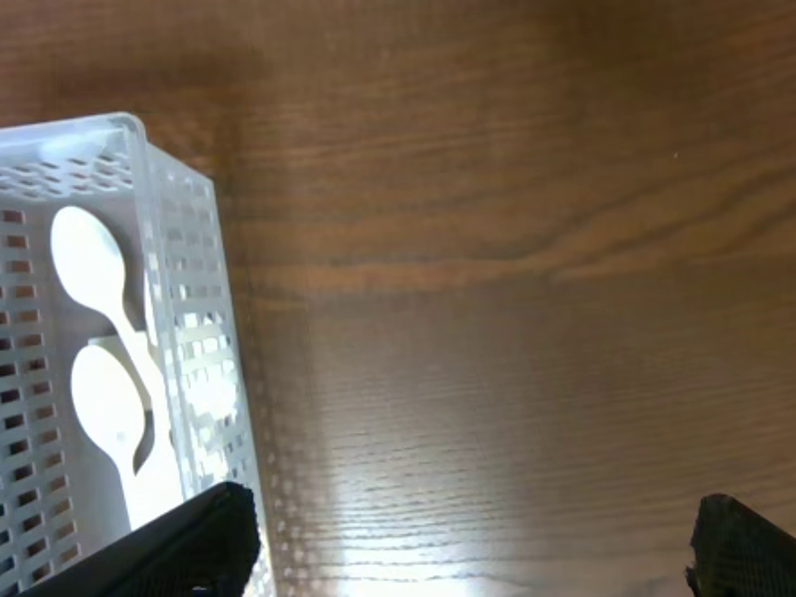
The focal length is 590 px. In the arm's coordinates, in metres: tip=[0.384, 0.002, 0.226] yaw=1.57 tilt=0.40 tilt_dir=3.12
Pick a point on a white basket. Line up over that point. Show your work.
White basket: at (15, 486)
Where the gripper would land: (470, 371)
Gap right in the picture ≈ -0.233 m
Gap up in the picture ≈ -0.056 m
Picture right, in the arm's axes = (cos(yaw), sin(yaw)) = (cos(1.57), sin(1.57)) = (0.001, 1.000)
Picture up, in the arm's axes = (-sin(yaw), cos(yaw)) = (-1.000, 0.001)
Move = gap right · picture right + gap up · picture up = -0.233 · (0.001, 1.000) + (-0.056) · (-1.000, 0.001) = (0.056, -0.233) m
Target = tip + move = (0.384, 0.002) + (0.056, -0.233) = (0.440, -0.231) m
Length of the move = √(0.056² + (-0.233)²) = 0.240 m
Lined up before moving (within 0.02 m)? 0.240 ≥ 0.02, so no
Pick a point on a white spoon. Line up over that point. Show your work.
White spoon: at (106, 398)
Where the gripper would land: (470, 371)
Gap right in the picture ≈ -0.200 m
Gap up in the picture ≈ -0.014 m
Picture right, in the arm's axes = (cos(yaw), sin(yaw)) = (cos(1.57), sin(1.57)) = (0.001, 1.000)
Picture up, in the arm's axes = (-sin(yaw), cos(yaw)) = (-1.000, 0.001)
Move = gap right · picture right + gap up · picture up = -0.200 · (0.001, 1.000) + (-0.014) · (-1.000, 0.001) = (0.014, -0.200) m
Target = tip + move = (0.384, 0.002) + (0.014, -0.200) = (0.398, -0.198) m
Length of the move = √(0.014² + (-0.200)²) = 0.200 m
Lined up before moving (within 0.02 m)? 0.200 ≥ 0.02, so no
